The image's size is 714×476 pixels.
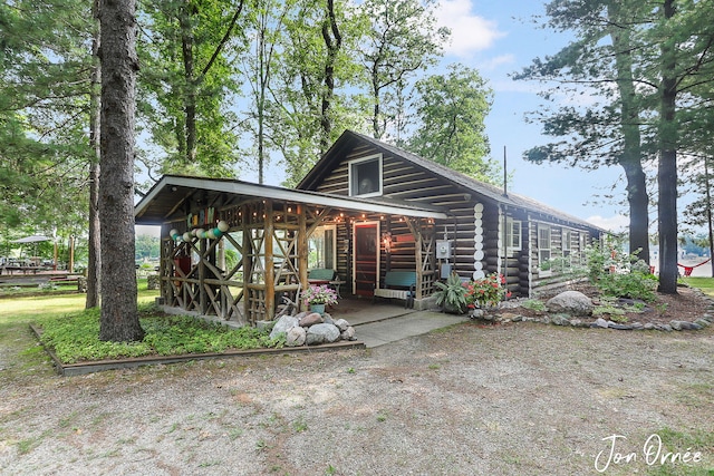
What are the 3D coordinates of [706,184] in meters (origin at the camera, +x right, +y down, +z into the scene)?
(18.33, -2.81, 17.38)

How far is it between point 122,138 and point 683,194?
24964mm

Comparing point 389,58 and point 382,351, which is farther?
point 389,58

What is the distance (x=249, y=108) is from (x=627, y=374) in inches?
798

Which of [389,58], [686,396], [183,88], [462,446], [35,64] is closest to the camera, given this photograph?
[462,446]

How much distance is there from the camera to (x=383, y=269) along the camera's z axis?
11.0 m

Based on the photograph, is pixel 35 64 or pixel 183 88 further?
pixel 183 88

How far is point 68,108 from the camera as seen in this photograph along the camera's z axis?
373 inches

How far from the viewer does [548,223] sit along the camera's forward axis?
39.8 feet

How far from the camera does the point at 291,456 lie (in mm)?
2623

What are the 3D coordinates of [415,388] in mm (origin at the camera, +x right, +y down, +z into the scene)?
(699, 1797, 3955)

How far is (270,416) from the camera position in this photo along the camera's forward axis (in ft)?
10.8

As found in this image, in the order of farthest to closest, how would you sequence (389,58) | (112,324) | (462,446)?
(389,58) → (112,324) → (462,446)

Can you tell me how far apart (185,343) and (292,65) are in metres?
18.6

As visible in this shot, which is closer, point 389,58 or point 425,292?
point 425,292

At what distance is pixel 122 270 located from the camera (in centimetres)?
549

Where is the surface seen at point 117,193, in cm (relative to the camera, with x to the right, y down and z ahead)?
(-398, -74, 551)

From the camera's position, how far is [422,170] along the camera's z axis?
1024 centimetres

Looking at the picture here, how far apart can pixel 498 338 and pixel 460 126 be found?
20.4m

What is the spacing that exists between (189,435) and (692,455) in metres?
4.13

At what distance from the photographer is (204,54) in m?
16.2

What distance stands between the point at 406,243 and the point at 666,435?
8.10 m

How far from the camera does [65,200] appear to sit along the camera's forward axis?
345 inches
